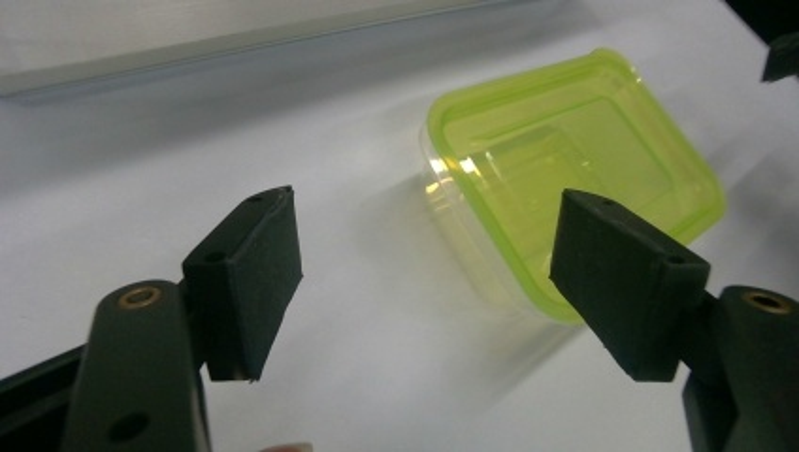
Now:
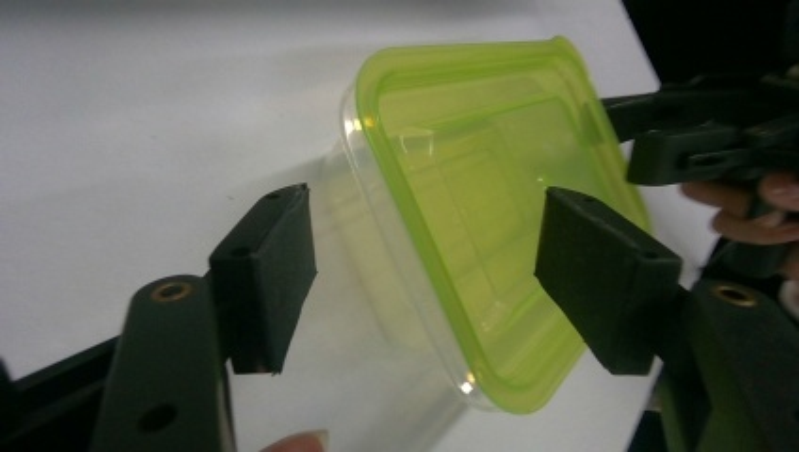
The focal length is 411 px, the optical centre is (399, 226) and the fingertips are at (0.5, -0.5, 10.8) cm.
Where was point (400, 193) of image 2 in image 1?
[471, 195]
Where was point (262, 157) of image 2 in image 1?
[378, 178]
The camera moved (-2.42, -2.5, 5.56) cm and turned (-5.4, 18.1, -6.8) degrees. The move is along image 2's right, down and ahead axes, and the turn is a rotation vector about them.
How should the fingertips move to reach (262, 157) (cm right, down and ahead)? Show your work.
Match in image 1: (378, 178)
Lens distortion: small
Corrected for the turn = (378, 178) rotated by (5.4, -18.1, 6.8) degrees = (249, 123)
Parallax in y = 123 - 157 = -34 px
Pixels from centre = 123 - 226 = -103 px
Depth = (focal length * move down - pixels from centre * move ahead) / parallax = (411 * (-2.5) - (-103) * 5.56) / (-34) = (-1027.5 - (-572.68)) / (-34) = -454.82 / (-34) = 13.4 cm
Right of the camera = (x - centre x) * depth / focal length = (262 - 399) * 13.4 / 411 = -4.5 cm
Down from the camera = (y - centre y) * depth / focal length = (157 - 226) * 13.4 / 411 = -2.2 cm
From the fingertips = (right, down, depth) - fingertips = (-4.5, -2.2, 13.4) - (0.5, -0.5, 10.8) = (-5.0, -1.7, 2.6) cm
Between the fingers? no
